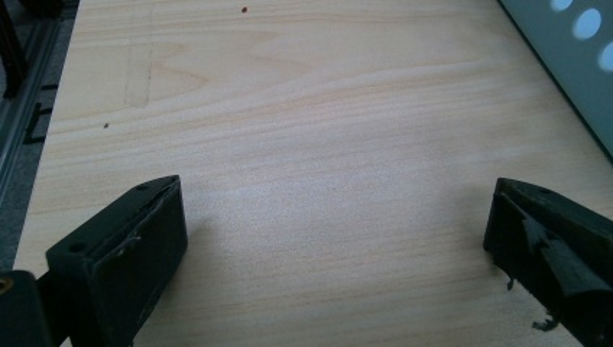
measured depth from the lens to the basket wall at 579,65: 11.1 cm
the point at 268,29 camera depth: 13.8 cm
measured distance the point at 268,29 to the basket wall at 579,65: 12.0 cm
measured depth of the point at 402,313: 8.8 cm
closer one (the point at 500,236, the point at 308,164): the point at 500,236
